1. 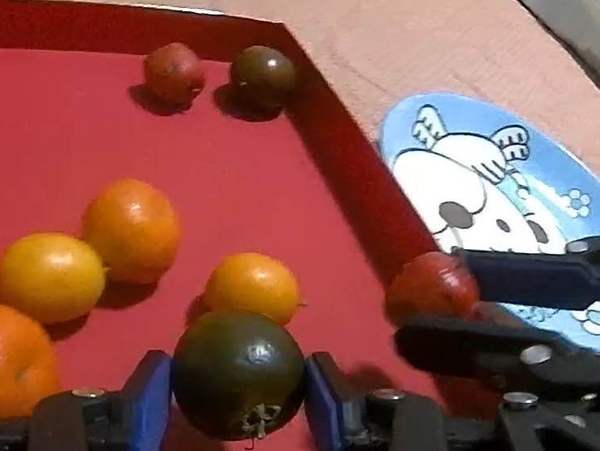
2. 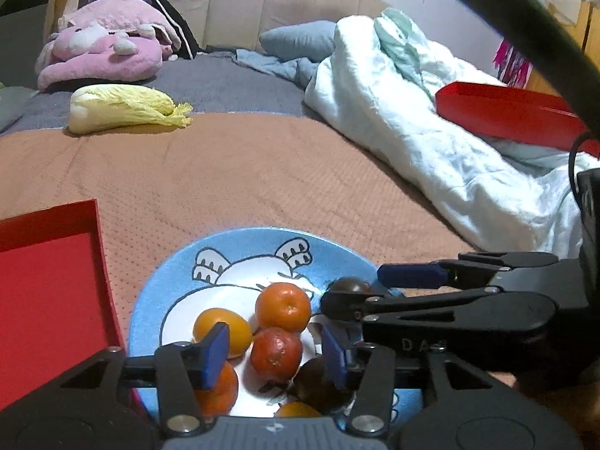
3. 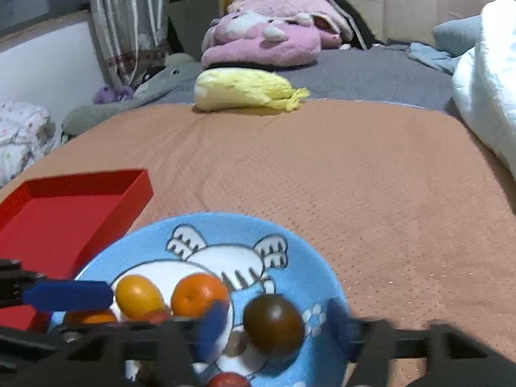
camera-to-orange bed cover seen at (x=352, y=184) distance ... 29.8 cm.
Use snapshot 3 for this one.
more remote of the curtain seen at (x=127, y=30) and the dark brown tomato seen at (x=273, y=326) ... The curtain.
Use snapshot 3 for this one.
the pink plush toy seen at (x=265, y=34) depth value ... 69.5 cm.
